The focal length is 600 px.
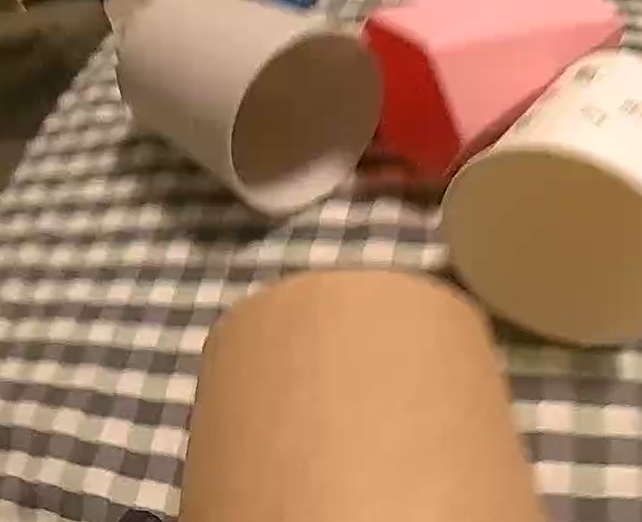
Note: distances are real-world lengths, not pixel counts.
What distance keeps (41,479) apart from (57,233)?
0.116 metres

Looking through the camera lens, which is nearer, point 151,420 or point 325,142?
point 151,420

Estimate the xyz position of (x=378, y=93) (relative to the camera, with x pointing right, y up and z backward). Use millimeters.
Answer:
(20, 64, -222)

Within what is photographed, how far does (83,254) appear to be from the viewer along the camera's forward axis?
245 mm

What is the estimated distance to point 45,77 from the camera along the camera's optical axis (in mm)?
656

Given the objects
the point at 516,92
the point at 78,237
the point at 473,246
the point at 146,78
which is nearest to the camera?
the point at 473,246

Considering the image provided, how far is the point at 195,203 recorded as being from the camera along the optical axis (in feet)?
0.811

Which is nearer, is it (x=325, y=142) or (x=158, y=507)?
(x=158, y=507)

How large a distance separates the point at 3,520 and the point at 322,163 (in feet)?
0.590

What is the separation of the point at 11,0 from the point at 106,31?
0.345 meters

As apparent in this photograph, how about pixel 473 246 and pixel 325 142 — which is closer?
pixel 473 246

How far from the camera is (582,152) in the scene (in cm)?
13.4

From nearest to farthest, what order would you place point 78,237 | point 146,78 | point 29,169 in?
point 146,78, point 78,237, point 29,169

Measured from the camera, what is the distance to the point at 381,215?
221 mm

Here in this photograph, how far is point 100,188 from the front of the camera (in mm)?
269

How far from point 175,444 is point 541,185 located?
0.134m

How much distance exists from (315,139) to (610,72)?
112mm

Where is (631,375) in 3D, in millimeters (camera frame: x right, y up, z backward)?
(94, -33, -163)

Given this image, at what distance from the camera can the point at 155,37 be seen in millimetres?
221

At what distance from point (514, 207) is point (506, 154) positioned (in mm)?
16

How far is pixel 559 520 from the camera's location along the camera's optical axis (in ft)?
0.469

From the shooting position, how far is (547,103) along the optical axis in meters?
0.156

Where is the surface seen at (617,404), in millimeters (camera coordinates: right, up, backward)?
(87, -41, -158)
